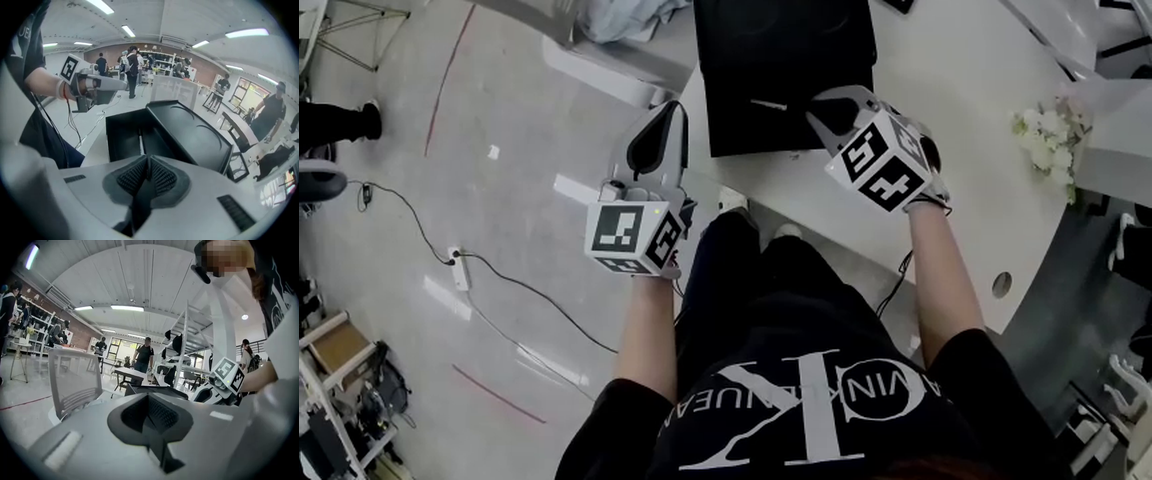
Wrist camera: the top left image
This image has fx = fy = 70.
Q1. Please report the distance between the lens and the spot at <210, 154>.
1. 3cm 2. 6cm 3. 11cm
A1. 3

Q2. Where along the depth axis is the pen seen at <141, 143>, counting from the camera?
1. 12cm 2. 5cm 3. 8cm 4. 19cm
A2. 4

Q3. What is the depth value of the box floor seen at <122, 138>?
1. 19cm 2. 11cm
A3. 1

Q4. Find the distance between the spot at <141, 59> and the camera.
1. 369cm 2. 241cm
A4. 2

